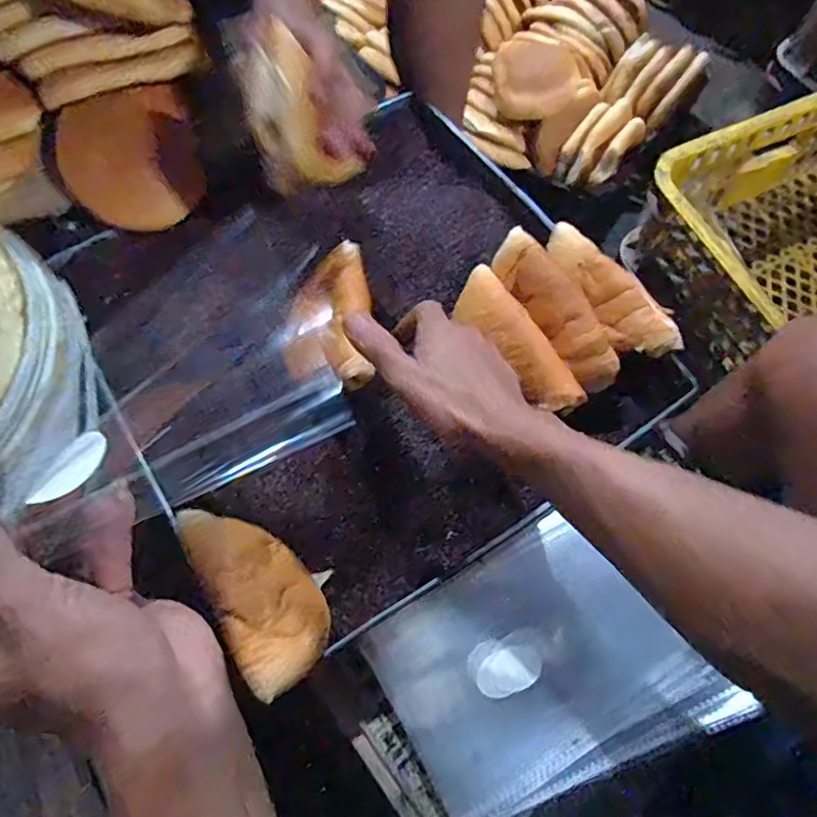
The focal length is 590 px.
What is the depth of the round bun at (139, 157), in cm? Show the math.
Opposite edges: (55, 159), (199, 159)
True size ≈ 13.8 cm
Size in pixels = 199 - 55 = 144 px
Distance = focal length × true size / size in pixels = 590 × 13.8 / 144 = 56.5 cm
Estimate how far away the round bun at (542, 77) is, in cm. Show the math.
Opposite edges: (533, 32), (533, 121)
True size ≈ 12.8 cm
Size in pixels = 121 - 32 = 89 px
Distance = focal length × true size / size in pixels = 590 × 12.8 / 89 = 84.9 cm
